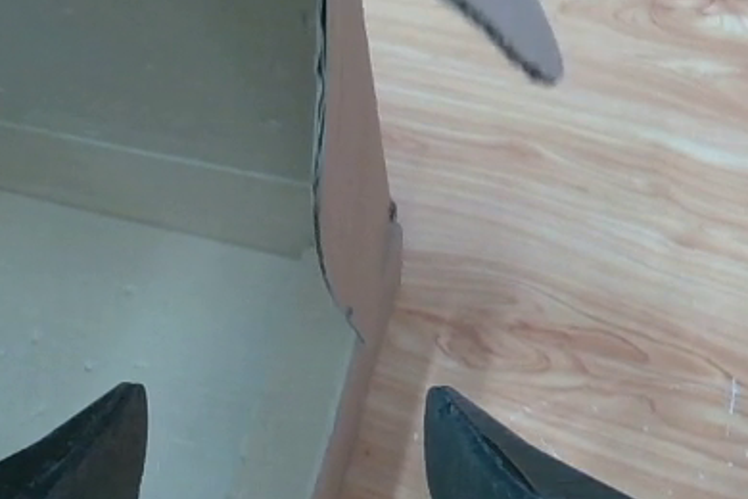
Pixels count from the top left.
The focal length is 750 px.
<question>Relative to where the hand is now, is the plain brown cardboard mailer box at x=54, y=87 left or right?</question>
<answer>Left.</answer>
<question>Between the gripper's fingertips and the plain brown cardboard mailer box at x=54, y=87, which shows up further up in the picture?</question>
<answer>The plain brown cardboard mailer box at x=54, y=87.</answer>
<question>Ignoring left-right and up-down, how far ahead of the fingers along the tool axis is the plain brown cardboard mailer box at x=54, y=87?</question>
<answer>13.6 cm.</answer>
